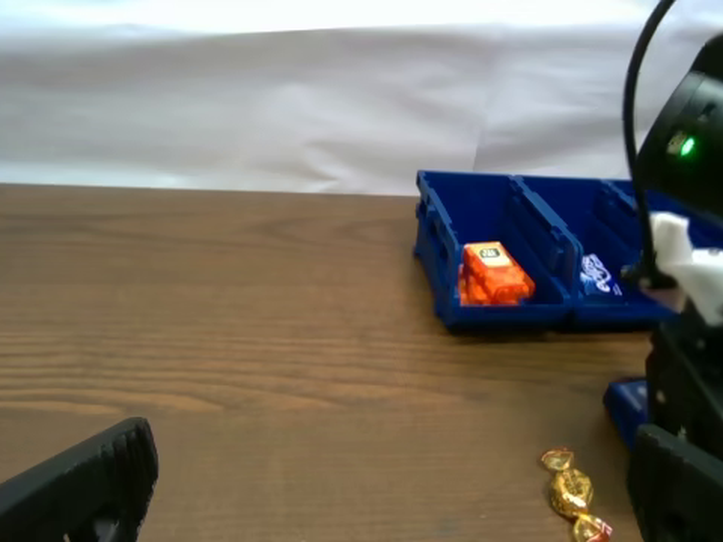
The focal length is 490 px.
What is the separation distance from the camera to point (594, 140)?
1.959 feet

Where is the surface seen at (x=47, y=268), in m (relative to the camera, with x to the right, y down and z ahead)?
(-0.278, -0.002, 0.441)

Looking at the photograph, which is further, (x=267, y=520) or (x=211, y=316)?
(x=211, y=316)

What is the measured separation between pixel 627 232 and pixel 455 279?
19.4 centimetres

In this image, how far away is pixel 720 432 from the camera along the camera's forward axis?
0.198 m

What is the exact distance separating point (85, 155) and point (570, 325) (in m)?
0.548

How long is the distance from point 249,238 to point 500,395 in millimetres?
299

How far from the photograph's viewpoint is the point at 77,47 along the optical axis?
50.9cm

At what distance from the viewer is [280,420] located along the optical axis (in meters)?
0.314

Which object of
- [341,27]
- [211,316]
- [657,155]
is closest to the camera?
[657,155]

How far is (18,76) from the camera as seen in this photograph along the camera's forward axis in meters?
0.520

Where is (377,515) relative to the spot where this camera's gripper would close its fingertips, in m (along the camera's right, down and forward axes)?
(0.005, 0.096, 0.165)

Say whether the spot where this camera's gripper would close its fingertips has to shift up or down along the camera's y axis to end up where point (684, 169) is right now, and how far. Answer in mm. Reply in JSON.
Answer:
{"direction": "up", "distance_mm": 75}

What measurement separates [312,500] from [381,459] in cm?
4.8

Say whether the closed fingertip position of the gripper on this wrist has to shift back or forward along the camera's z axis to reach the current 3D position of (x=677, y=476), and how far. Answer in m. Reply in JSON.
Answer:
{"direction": "back", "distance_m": 0.022}

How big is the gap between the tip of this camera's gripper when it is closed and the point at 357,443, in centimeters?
21.7

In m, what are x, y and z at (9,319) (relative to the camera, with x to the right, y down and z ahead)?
(-0.267, 0.037, 0.379)

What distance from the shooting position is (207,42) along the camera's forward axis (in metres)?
0.513

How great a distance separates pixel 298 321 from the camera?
400 mm

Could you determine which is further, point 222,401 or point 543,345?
point 543,345

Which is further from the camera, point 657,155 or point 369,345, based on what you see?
point 369,345

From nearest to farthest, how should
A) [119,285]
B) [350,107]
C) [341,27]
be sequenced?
[119,285], [341,27], [350,107]

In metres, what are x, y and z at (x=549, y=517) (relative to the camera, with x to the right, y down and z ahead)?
(0.104, 0.137, 0.265)

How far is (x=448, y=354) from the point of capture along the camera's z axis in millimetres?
375

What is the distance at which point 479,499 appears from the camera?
10.75 inches

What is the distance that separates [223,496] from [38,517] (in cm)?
21.5

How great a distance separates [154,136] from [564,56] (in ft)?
1.546
